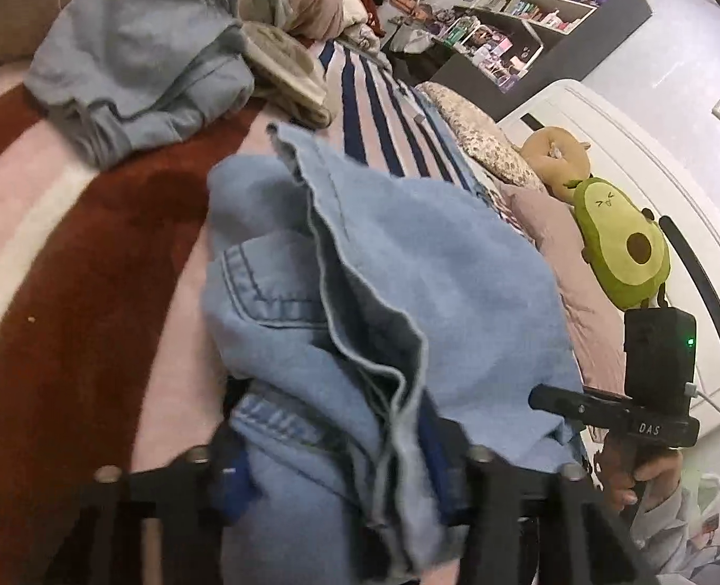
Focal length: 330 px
Find the distance between the point at (104, 99) and the point at (337, 128). (Unit: m) Digits only. Answer: 0.301
How far is the point at (337, 128) from me, looking through this camera? (Unit: m) Digits only. Answer: 0.388
distance from camera to the point at (104, 99)? (Unit: m) Digits only. Answer: 0.136
What is the depth value of the point at (112, 474)? (Unit: m) Digits only. Answer: 0.056
the point at (175, 186) vs the point at (597, 249), which is further away Answer: point at (597, 249)
Guess how far the point at (285, 402) is from the lens. (Unit: m) Digits only. Answer: 0.100
what depth is the point at (131, 358) at
(Unit: m) Digits only. Answer: 0.105
